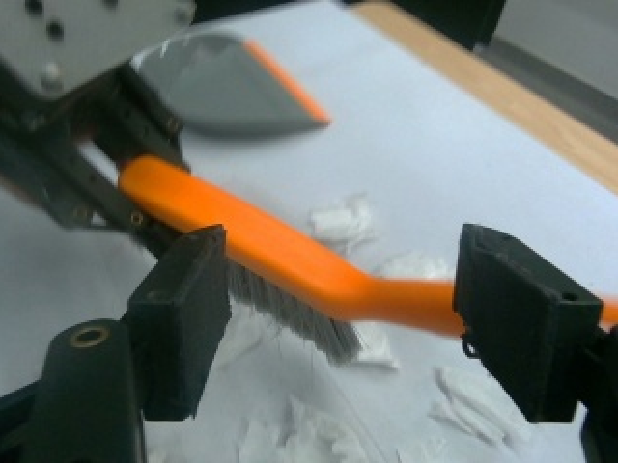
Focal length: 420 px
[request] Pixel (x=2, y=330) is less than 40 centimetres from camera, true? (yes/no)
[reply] Yes.
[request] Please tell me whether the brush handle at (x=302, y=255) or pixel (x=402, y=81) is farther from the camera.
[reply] pixel (x=402, y=81)
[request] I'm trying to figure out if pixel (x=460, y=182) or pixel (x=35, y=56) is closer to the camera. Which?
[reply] pixel (x=35, y=56)
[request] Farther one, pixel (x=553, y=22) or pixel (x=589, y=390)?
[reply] pixel (x=553, y=22)
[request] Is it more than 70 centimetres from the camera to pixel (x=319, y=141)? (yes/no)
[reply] No.
